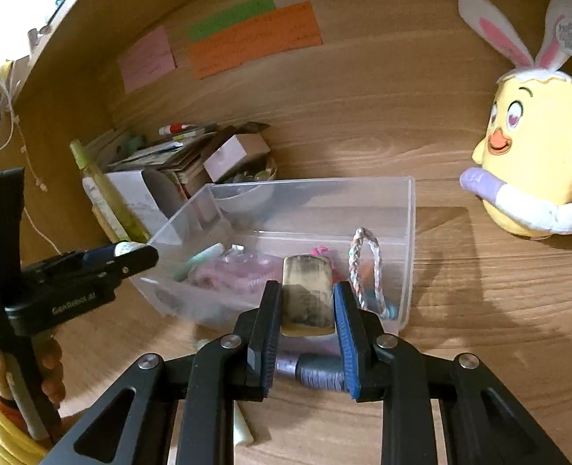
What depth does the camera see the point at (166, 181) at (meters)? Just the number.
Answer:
0.352
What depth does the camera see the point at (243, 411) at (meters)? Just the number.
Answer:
0.178
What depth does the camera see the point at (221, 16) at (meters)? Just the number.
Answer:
0.286
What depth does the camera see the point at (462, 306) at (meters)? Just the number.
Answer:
0.191
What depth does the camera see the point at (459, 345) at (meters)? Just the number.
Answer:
0.166
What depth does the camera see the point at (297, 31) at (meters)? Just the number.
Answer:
0.277
